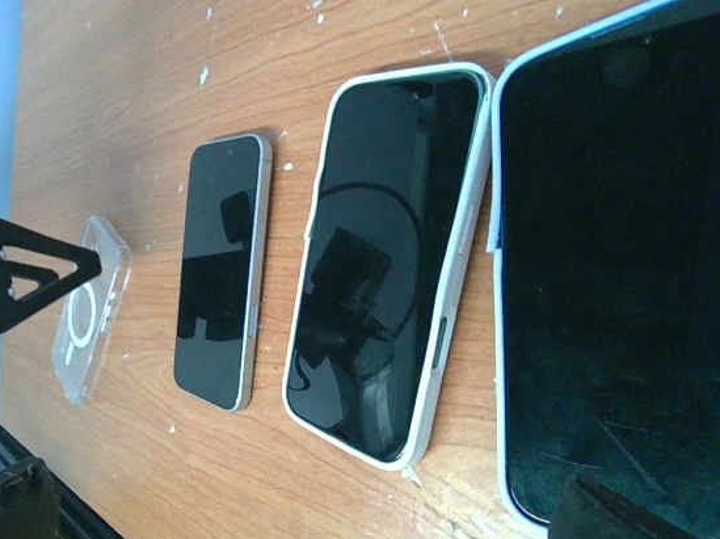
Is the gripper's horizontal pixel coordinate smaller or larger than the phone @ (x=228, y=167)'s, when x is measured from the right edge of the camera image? smaller
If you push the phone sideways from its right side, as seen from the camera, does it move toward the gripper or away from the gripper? away from the gripper
